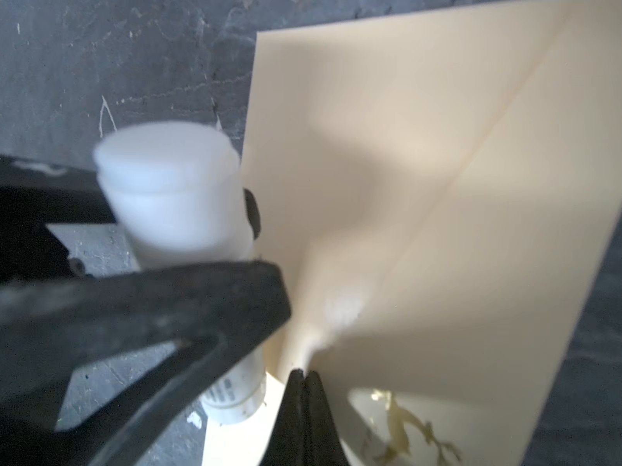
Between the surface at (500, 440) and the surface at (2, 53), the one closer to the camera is the surface at (500, 440).
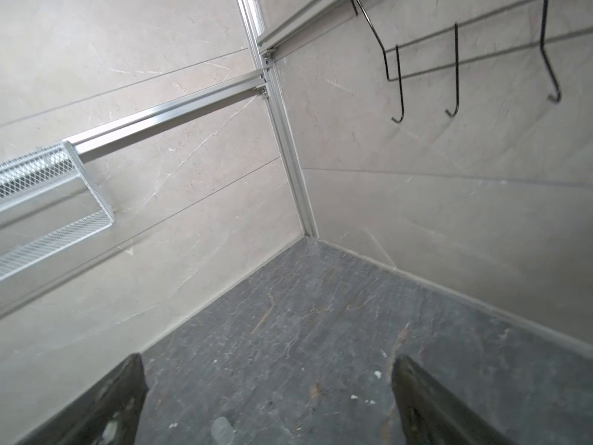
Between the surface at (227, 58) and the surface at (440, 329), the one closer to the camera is the surface at (440, 329).
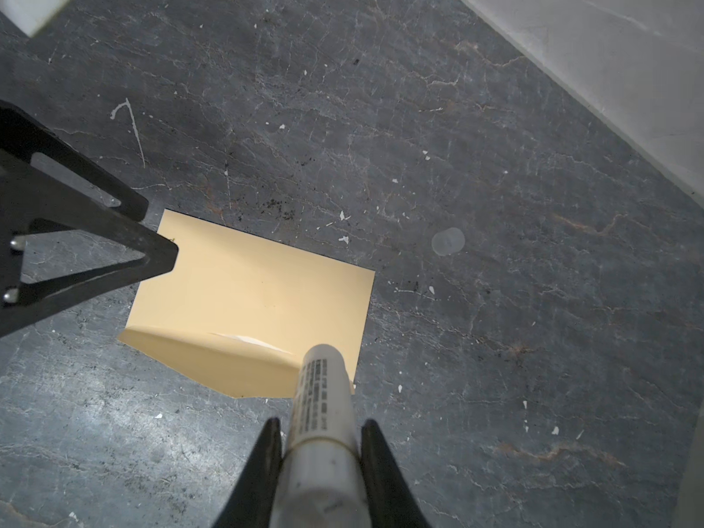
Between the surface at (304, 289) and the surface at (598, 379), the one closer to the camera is the surface at (304, 289).
